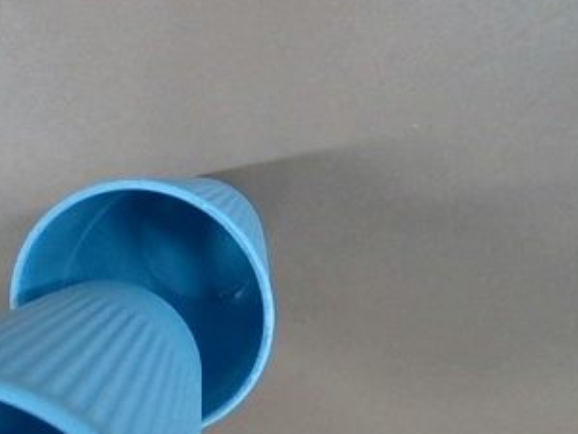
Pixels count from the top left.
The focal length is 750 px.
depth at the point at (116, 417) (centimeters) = 13
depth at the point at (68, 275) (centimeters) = 25
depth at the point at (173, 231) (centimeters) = 32
